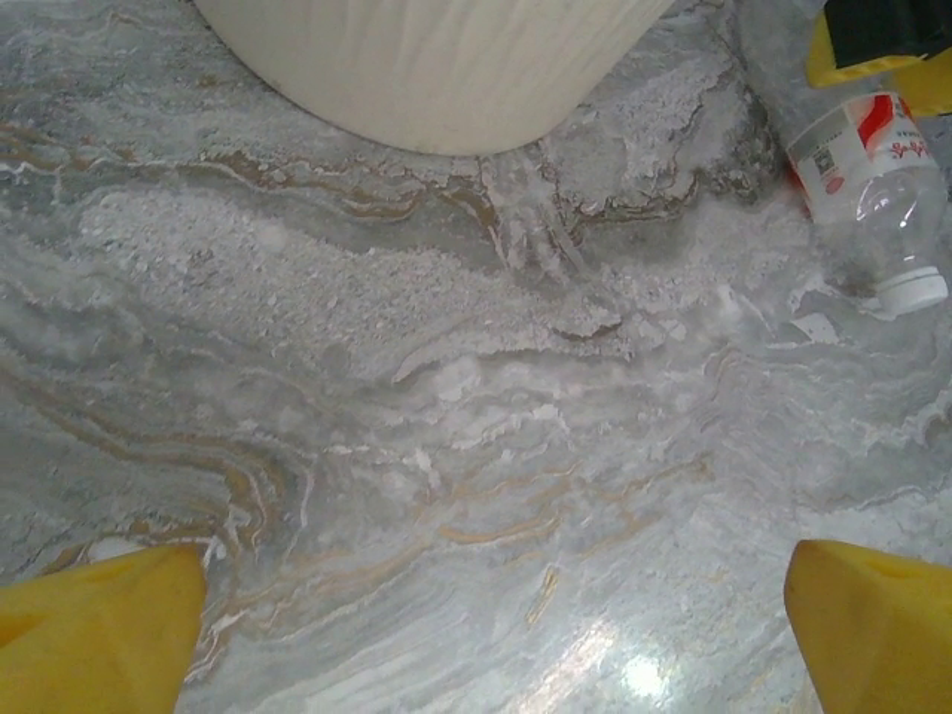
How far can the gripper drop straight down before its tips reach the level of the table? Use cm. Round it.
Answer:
The tips are 13 cm up.
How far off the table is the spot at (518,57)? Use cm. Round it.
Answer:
Its height is 7 cm.
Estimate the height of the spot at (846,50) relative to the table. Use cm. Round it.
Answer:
Its height is 8 cm.
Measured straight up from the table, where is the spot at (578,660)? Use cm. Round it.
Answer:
Its height is 0 cm.
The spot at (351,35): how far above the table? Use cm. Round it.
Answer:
Its height is 5 cm.
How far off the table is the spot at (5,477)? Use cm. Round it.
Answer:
It's 0 cm up.
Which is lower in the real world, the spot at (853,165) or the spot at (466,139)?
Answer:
It's the spot at (466,139).
